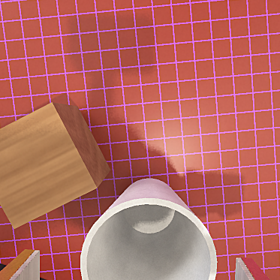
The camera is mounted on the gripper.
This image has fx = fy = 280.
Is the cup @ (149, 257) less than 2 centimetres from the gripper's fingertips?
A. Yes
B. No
B
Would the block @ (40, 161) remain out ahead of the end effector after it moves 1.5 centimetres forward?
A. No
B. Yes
B
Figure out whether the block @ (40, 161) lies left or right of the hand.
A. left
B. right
A
